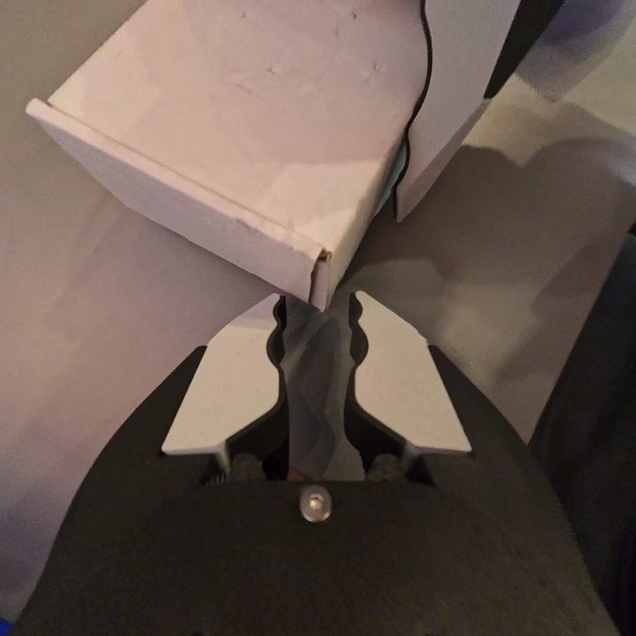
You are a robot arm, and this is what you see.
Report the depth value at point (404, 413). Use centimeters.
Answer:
7.0 cm
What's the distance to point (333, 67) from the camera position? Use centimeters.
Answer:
9.7 cm
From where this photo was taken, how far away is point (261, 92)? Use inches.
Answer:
3.6 in
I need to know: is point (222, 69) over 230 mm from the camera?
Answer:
no
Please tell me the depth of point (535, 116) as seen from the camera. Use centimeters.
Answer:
18.4 cm
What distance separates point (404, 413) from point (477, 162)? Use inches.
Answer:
7.3 in
